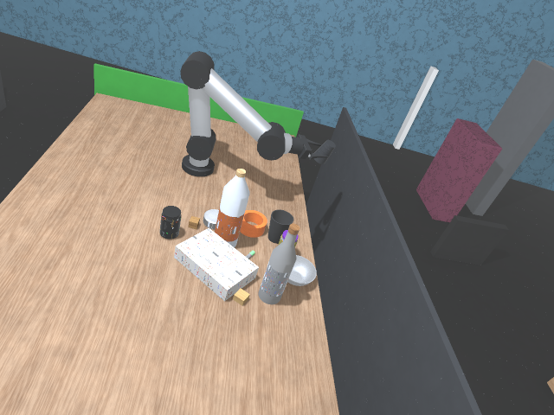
what is distance of the block seen at (241, 296) to the camera
Roughly is fine.
Approximately 4 feet.
how far behind the spot at (300, 264), depth-wise, is the spot at (290, 157)? Roughly is fine.
Approximately 2 feet.
Less than 4 feet between the lens and the cup seen at (325, 151)?
No.
Estimate, in the real 3D scene, the distance from the cup seen at (325, 151) to the spot at (437, 365). Roughly is fine.
Approximately 3 feet.
